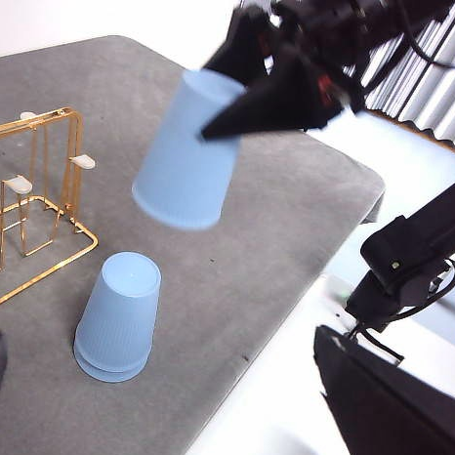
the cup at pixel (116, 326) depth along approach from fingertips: 26.1 centimetres
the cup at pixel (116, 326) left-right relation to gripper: Left
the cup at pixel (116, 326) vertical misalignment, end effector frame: 16.0 centimetres down
